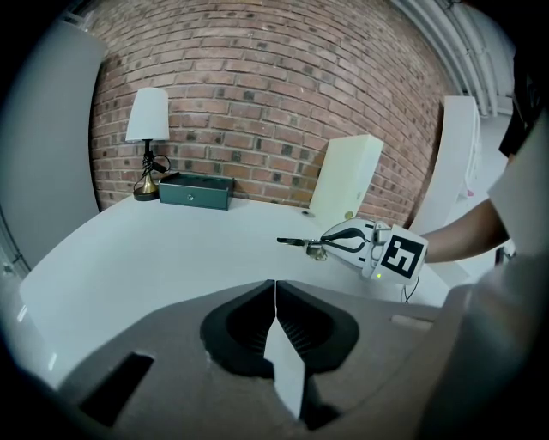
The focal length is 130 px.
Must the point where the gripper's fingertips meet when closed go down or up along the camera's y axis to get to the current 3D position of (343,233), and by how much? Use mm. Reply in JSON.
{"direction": "up", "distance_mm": 23}

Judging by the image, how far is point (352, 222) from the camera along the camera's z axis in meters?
0.241

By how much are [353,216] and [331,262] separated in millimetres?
172

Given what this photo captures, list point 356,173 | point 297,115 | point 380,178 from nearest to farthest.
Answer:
point 356,173 < point 297,115 < point 380,178

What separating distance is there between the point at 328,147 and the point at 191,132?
54.8 centimetres

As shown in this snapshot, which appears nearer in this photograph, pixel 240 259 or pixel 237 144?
pixel 240 259

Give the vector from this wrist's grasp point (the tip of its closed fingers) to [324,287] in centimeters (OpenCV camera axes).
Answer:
(9.0, 8.2, 11.7)

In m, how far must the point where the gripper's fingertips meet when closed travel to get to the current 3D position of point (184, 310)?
0.081

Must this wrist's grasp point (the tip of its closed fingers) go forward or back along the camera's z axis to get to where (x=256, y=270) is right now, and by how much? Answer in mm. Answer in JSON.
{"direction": "forward", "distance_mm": 125}

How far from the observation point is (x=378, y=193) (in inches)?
25.34

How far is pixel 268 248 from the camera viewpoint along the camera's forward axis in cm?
29.9

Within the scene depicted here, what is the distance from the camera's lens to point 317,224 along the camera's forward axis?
0.469 metres

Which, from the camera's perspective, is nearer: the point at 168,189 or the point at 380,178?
the point at 168,189

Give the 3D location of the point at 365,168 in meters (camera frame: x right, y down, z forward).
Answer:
(0.253, -0.140, 0.303)

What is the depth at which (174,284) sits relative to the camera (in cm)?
16.3

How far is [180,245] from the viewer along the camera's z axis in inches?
9.34

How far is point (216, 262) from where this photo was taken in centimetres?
22.8

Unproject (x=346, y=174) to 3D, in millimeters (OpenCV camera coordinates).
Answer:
(221, -134, 357)

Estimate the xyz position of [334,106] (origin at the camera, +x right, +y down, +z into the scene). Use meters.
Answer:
(0.246, -0.463, 0.411)

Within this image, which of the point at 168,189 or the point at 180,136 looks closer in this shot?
the point at 168,189

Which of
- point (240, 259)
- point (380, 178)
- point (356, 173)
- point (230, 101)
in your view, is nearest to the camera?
point (240, 259)

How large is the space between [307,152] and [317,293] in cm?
53.8

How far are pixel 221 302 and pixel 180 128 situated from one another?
0.597m

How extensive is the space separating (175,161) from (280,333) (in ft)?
2.072

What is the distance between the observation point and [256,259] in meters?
0.260

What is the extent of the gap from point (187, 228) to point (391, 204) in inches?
43.18

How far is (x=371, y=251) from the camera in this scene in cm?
19.7
